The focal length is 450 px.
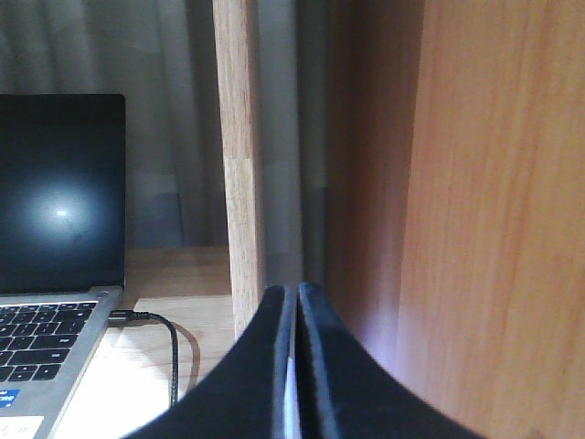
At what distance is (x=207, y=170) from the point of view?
2.103ft

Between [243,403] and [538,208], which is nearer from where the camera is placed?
[243,403]

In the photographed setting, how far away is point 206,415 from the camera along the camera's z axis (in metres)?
0.062

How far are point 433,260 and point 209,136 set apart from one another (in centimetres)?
37.9

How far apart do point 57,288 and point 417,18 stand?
44.4 cm

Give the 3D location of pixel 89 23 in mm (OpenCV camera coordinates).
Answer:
(-260, -237, 586)

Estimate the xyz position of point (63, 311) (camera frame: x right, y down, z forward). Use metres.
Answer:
(-0.224, 0.102, 0.450)

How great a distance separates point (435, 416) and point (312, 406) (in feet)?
0.069

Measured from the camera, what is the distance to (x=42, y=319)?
0.437 metres

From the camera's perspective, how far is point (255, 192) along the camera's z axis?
0.286 meters

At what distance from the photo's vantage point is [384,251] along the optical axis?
0.462 m

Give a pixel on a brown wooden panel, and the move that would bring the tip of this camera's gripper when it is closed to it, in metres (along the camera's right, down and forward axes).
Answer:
(494,220), offset (0.123, -0.022, 0.158)

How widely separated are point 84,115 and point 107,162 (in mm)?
61

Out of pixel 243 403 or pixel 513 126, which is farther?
pixel 513 126

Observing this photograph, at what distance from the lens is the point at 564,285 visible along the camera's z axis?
0.740ft

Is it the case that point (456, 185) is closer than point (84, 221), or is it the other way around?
point (456, 185)

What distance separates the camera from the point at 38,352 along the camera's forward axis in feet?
1.285

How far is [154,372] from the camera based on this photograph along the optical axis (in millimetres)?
393
